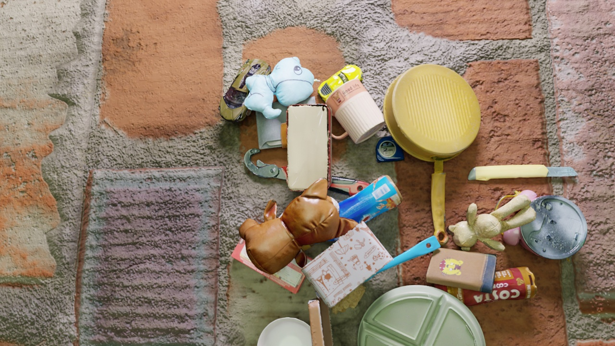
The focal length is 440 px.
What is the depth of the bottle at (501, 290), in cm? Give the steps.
Edges: (434, 286), (533, 274)
Physical span ≈ 18.6 cm
Span in pixels = √((533 - 434)² + (286 - 274)²) = 100 px
Depth = focal length × physical span / span in pixels = 440 × 18.6 / 100 = 81.8 cm
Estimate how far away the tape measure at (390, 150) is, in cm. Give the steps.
Edges: (375, 150), (403, 151)
Physical span ≈ 5.6 cm
Span in pixels = √((403 - 375)² + (151 - 150)²) = 28 px
Depth = focal length × physical span / span in pixels = 440 × 5.6 / 28 = 88.0 cm
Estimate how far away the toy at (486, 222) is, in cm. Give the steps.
Edges: (448, 228), (536, 212)
Physical span ≈ 16.5 cm
Span in pixels = √((536 - 448)² + (228 - 212)²) = 89 px
Depth = focal length × physical span / span in pixels = 440 × 16.5 / 89 = 81.6 cm
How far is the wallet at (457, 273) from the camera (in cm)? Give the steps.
Edges: (428, 265), (494, 275)
Physical span ≈ 12.2 cm
Span in pixels = √((494 - 428)² + (275 - 265)²) = 67 px
Depth = focal length × physical span / span in pixels = 440 × 12.2 / 67 = 80.1 cm
